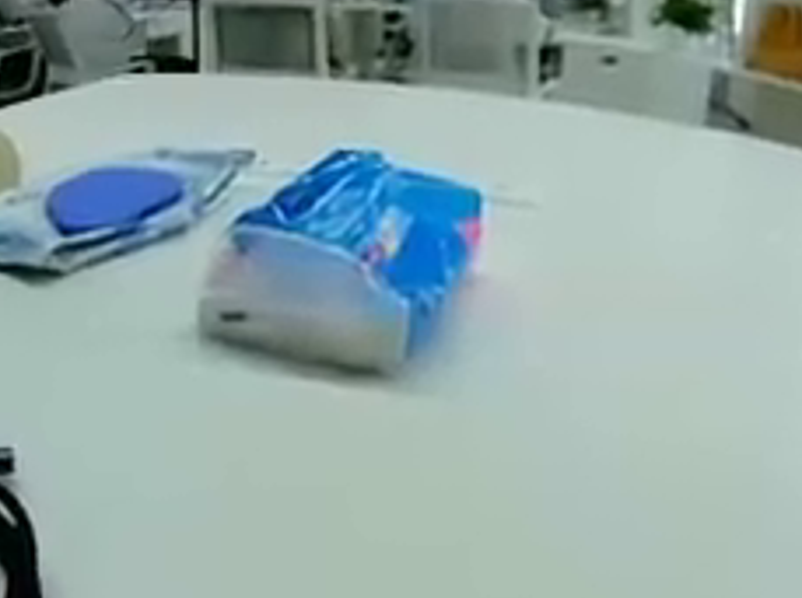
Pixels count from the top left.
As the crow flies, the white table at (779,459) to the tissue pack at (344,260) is twenty centimetres.
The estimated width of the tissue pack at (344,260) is eleven centimetres.
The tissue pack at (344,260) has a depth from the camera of thirty centimetres.
